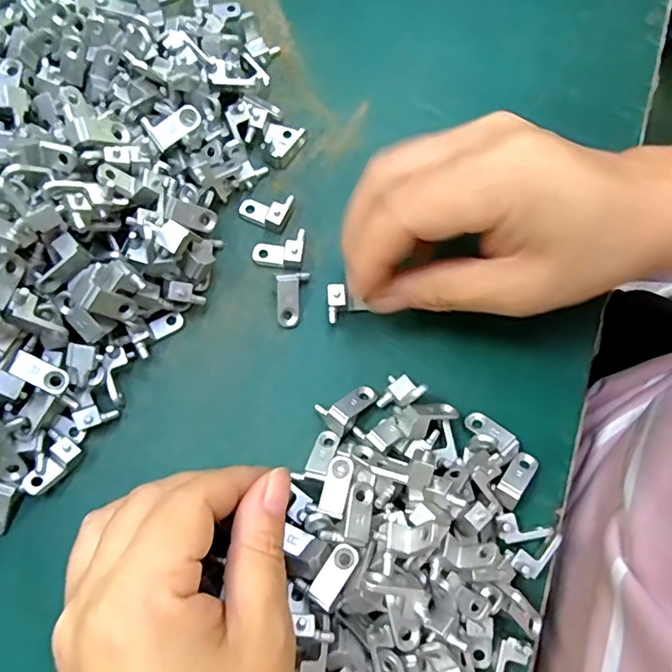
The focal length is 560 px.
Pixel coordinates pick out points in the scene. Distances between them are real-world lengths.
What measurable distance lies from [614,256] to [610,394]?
0.158m

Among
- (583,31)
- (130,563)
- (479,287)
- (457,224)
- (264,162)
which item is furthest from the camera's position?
(583,31)

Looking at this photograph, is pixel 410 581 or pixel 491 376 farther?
pixel 491 376

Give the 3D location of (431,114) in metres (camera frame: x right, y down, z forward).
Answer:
(0.048, -0.111, 0.281)

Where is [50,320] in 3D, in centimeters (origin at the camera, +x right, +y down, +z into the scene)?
(-10.9, -0.6, 21.2)

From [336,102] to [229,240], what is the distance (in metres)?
0.091

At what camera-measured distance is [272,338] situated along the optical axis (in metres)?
0.248

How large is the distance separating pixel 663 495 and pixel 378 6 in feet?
0.899

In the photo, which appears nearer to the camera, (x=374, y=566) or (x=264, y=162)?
(x=374, y=566)

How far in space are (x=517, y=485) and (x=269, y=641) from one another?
4.55 inches

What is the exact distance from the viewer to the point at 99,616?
0.149 m

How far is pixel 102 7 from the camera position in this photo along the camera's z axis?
0.271 metres

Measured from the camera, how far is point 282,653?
166 mm

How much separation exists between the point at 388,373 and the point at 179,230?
0.348 feet

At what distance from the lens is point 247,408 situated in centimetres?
24.0

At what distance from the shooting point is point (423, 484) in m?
0.207

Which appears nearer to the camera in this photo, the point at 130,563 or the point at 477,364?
the point at 130,563

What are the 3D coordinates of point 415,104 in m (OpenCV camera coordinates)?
(0.040, -0.117, 0.285)

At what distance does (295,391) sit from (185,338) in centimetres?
5.5

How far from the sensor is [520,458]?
23.8cm

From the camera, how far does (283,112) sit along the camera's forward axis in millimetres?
277

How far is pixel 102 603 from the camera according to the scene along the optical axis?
0.494ft

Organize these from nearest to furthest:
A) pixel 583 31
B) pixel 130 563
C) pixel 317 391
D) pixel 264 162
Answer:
pixel 130 563, pixel 317 391, pixel 264 162, pixel 583 31
